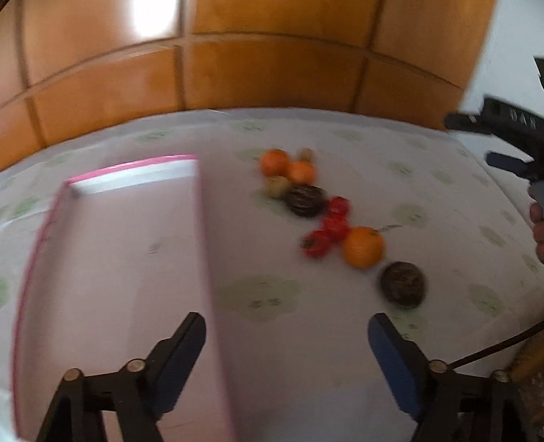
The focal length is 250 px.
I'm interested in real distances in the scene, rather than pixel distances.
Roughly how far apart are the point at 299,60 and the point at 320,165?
10.61 inches

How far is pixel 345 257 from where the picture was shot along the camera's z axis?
0.743 feet

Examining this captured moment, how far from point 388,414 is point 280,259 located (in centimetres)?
16.8

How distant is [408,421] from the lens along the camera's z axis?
0.121 m

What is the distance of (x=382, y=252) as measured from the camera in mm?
210

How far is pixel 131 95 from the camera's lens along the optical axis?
0.397 metres

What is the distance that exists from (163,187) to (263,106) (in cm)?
32.4

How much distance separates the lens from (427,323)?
0.606 ft

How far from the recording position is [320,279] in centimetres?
21.3

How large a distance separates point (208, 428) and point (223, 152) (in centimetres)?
32.7

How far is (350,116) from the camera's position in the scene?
19.76 inches

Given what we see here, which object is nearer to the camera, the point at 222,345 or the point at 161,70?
the point at 222,345

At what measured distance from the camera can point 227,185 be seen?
0.293 meters

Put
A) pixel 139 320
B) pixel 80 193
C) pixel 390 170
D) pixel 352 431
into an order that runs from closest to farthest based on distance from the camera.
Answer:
pixel 352 431 < pixel 139 320 < pixel 80 193 < pixel 390 170

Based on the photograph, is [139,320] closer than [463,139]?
Yes

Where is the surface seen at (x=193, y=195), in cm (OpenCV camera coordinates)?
(-8.8, -3.0, 26.9)

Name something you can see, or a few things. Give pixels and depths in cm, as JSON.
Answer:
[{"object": "table", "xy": [429, 193], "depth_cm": 34.3}, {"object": "fruits", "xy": [329, 213], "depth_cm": 26.8}, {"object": "empty pink tray", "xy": [200, 249], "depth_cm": 21.9}]

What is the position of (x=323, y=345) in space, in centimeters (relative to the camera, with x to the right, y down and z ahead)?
(3.9, 9.6, 16.9)
